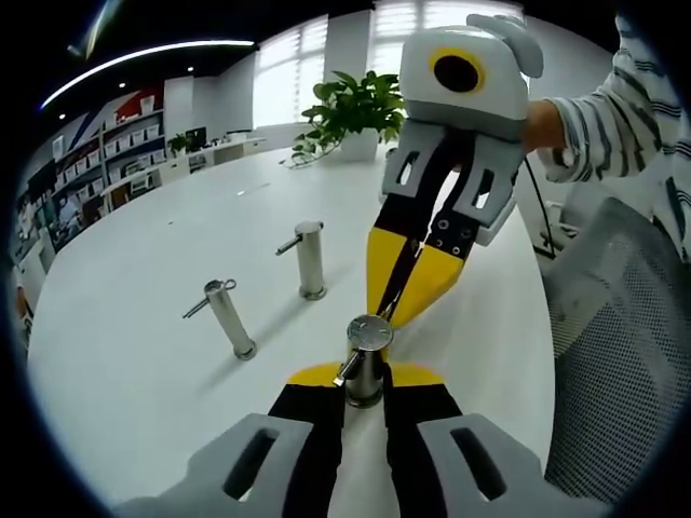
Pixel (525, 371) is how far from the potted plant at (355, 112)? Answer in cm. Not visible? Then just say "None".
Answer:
Roughly 79.7 cm
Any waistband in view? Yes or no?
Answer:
No
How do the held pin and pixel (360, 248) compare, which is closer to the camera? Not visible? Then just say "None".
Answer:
The held pin
